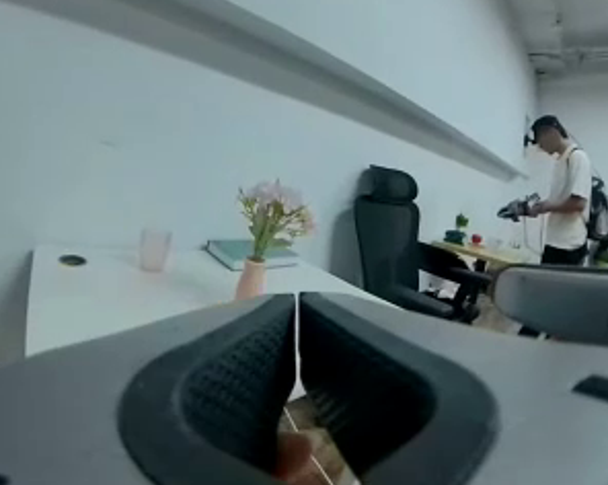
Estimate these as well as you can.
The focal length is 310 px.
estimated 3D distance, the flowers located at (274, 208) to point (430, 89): 1.380 m
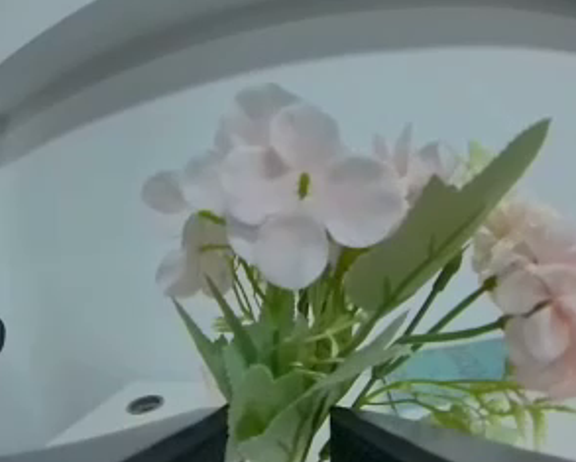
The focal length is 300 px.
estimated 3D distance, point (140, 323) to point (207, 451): 0.579 m
